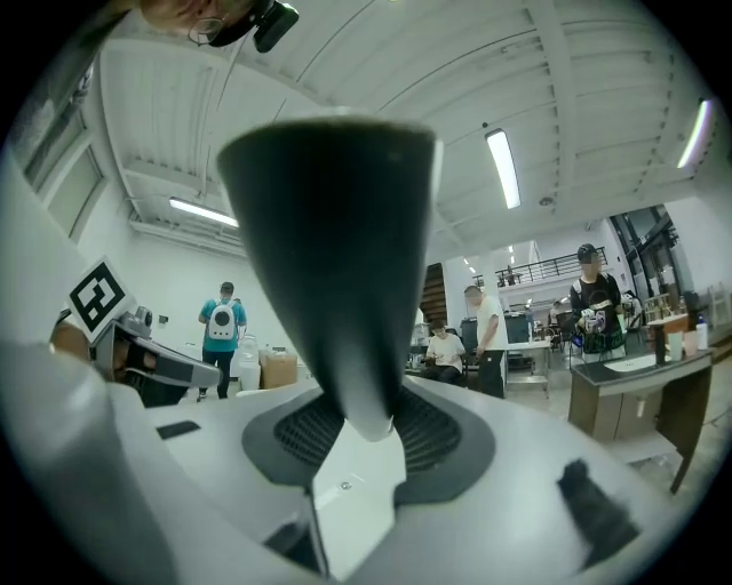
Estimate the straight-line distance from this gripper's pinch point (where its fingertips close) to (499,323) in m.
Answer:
2.169

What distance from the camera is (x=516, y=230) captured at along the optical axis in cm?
253.7

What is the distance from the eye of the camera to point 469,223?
8.978 ft

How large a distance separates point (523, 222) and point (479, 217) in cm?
94.4

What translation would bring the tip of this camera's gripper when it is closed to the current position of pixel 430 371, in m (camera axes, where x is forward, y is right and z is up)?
(2.228, 0.896, -1.125)

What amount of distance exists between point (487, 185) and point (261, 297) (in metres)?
4.570

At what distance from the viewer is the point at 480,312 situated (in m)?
1.830

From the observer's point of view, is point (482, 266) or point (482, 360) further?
point (482, 266)

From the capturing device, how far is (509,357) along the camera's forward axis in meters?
2.585

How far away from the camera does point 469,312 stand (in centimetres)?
433.9

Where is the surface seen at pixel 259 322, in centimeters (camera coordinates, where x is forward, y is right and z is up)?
(327.8, -236.1, -65.6)

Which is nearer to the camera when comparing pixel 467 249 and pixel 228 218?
pixel 228 218

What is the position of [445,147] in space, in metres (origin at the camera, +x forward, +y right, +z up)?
(1.463, 0.817, 1.567)

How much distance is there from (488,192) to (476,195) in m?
0.192

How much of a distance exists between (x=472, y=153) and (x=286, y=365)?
4.155m

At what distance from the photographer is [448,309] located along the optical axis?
11.387 ft

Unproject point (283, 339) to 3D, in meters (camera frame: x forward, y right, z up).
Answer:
(3.568, -1.954, -1.079)

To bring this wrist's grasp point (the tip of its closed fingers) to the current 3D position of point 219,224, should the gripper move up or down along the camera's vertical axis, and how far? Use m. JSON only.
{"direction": "up", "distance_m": 1.308}

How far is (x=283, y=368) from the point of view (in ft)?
9.034

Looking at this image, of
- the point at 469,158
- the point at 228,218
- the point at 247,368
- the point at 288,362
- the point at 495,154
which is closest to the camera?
the point at 495,154

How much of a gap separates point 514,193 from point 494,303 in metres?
1.365

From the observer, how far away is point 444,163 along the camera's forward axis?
167.4 cm

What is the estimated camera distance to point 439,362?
241.0cm

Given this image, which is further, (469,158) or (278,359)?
(278,359)

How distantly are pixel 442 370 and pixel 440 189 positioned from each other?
2568 mm

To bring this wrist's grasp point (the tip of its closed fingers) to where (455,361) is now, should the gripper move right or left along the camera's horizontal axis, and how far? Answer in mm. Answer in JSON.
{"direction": "right", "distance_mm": 1264}

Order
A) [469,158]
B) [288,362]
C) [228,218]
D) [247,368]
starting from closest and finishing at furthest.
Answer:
[469,158]
[228,218]
[247,368]
[288,362]
